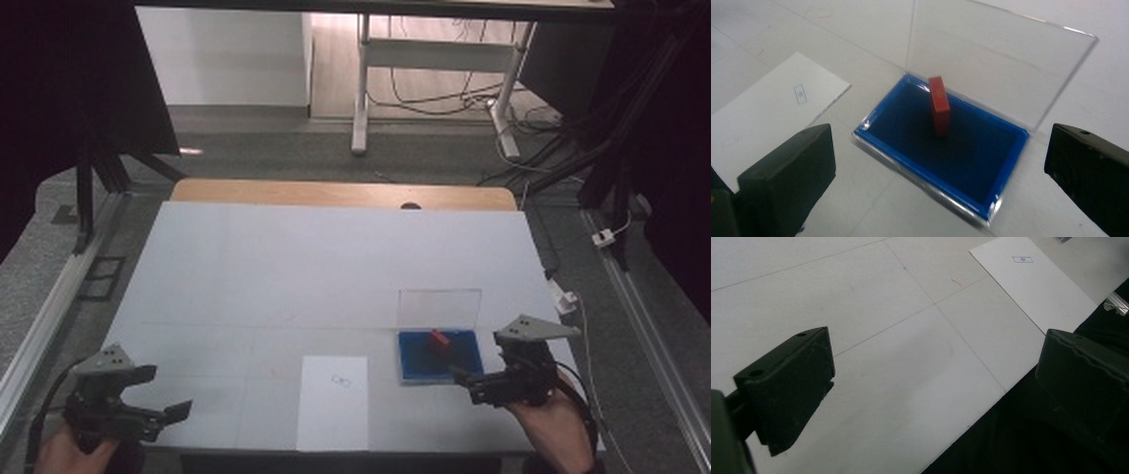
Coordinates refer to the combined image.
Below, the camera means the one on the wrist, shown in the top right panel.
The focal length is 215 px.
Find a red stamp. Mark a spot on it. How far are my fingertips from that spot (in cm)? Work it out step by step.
Where the fingertips would meet: pixel (936, 130), depth ≈ 11.2 cm
Red stamp: pixel (939, 104), depth ≈ 15.4 cm
Ahead = object depth − fingertip depth = 15.4 − 11.2 = 4.2 cm
Right of the fingertips ≈ 0.5 cm
Down from the fingertips ≈ -1.6 cm
Straight-line distance = √(ahead² + right² + down²) = √(4.2² + 0.5² + (-1.6)²) = 4.5 cm
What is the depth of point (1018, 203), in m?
0.169
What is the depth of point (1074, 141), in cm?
7.6
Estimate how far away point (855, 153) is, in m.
0.202
